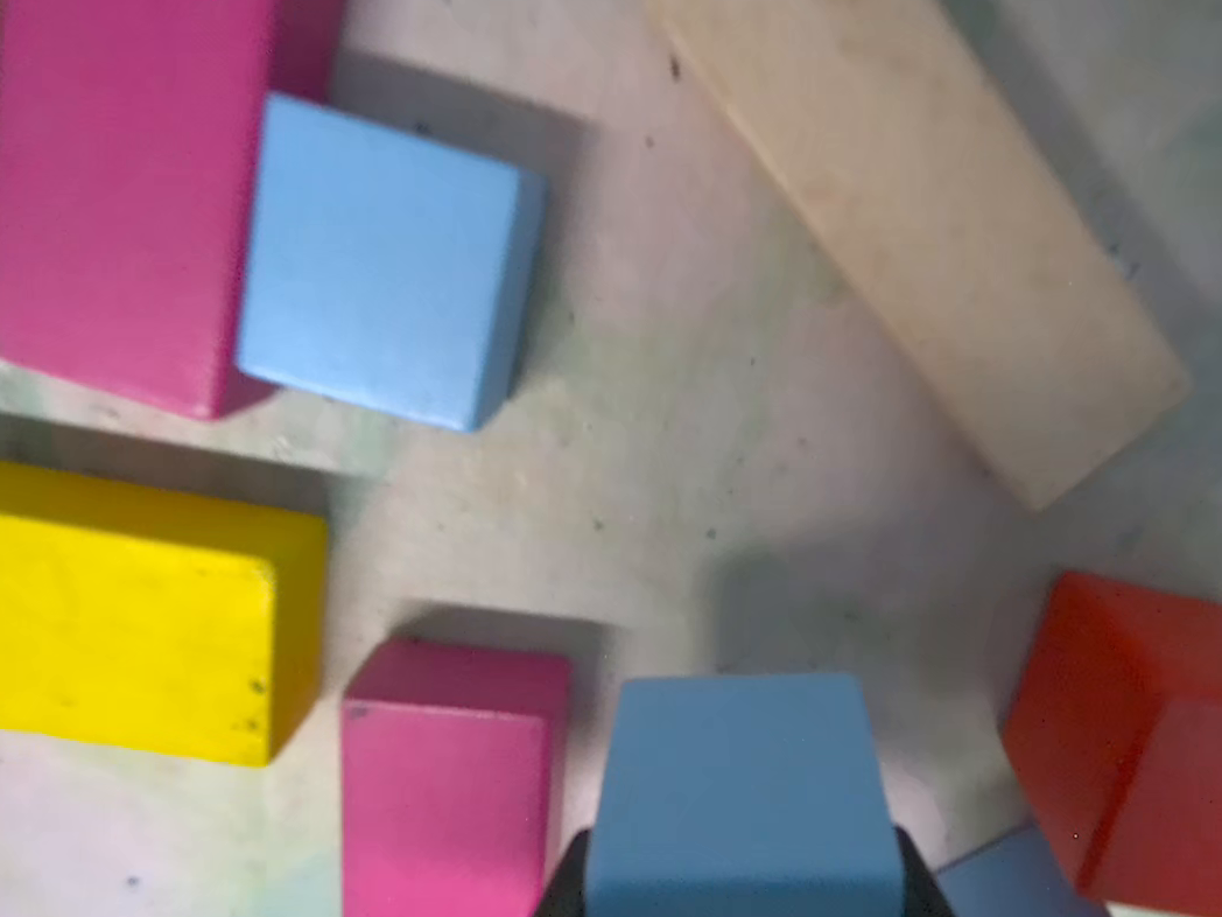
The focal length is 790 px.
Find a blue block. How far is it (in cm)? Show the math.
Pixel: (391, 240)
Edge pixels: (346, 402), (416, 138)
Size in the image = √((416 − 346)² + (402 − 138)²) = 273 px
True size ≈ 3.0 cm
Depth = focal length × true size ÷ size in the image = 790 × 3.0 ÷ 273 = 8.7 cm
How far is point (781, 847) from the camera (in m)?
0.077
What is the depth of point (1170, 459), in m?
0.112
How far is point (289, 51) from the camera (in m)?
0.088
